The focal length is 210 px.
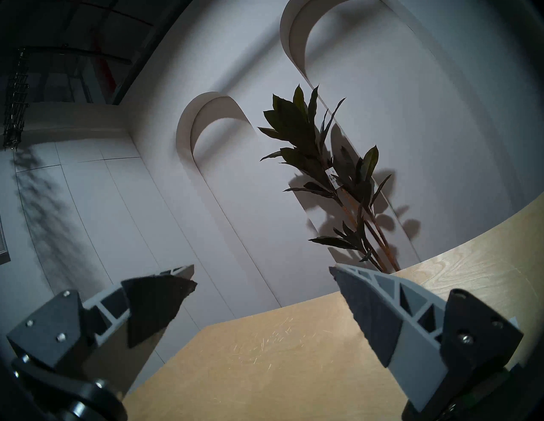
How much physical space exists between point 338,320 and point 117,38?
4.470 meters

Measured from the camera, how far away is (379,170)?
140.9 centimetres

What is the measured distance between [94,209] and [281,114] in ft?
5.194

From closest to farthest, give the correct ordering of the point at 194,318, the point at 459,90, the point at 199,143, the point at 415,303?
the point at 415,303 → the point at 459,90 → the point at 194,318 → the point at 199,143

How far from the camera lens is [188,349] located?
0.618m

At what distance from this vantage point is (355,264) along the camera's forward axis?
1428mm

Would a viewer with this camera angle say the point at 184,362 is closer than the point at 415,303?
No

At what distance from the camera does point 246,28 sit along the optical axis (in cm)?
134.9

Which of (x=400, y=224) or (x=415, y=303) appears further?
(x=400, y=224)

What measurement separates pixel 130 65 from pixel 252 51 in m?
1.281

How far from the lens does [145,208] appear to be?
183.3 centimetres

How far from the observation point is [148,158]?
203.2 centimetres

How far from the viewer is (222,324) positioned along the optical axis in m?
0.680

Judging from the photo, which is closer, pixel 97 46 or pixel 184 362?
pixel 184 362

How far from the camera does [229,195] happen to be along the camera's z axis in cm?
197.2

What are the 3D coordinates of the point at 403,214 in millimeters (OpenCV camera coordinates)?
(933, 32, 1406)

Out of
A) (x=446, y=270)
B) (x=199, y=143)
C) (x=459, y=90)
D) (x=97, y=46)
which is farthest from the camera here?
(x=97, y=46)

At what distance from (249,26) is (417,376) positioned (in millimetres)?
1920

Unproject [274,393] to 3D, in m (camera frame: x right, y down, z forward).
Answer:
(0.004, 0.278, 0.277)

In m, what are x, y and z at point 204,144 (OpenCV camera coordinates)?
(-0.652, -0.643, 1.960)

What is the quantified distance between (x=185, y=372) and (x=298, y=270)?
1.437 meters

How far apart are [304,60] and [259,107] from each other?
0.507 meters

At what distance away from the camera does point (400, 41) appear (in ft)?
3.719
